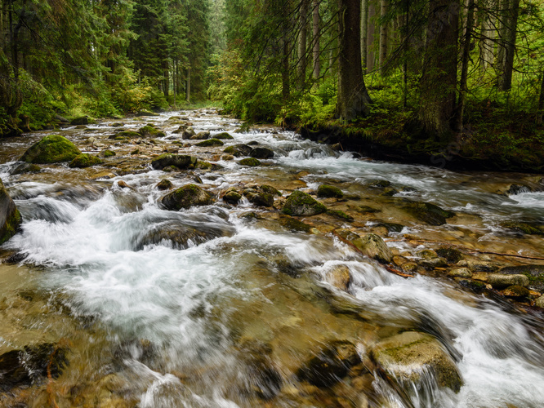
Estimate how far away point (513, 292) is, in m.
3.180
